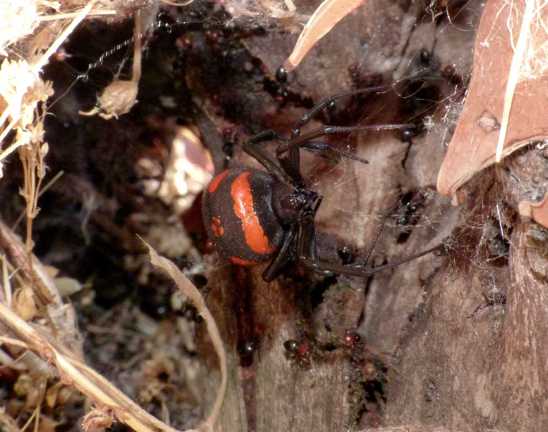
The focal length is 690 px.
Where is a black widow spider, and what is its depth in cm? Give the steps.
Position in the image: (281, 202)
Edges: (230, 258), (388, 87)
Size in the image = √((388 - 230)² + (258 - 87)²) = 233 px
Physical size ≈ 2.5 cm
Depth = focal length × physical size / size in the image = 690 × 2.5 / 233 = 7.4 cm
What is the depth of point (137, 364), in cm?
8.1
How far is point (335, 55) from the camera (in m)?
0.068
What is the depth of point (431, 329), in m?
0.062
